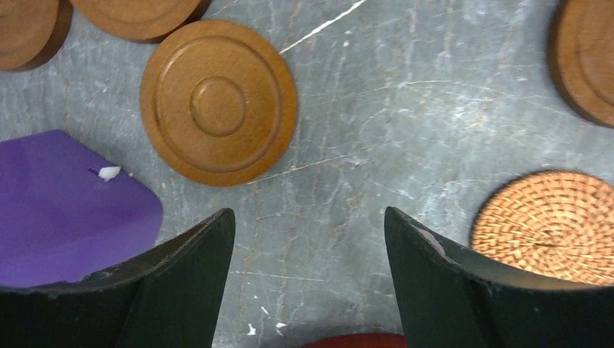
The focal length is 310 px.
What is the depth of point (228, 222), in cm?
13.5
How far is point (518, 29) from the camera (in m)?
0.19
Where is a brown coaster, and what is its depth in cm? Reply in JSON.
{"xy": [218, 92], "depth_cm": 21.2}
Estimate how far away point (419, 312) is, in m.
0.10
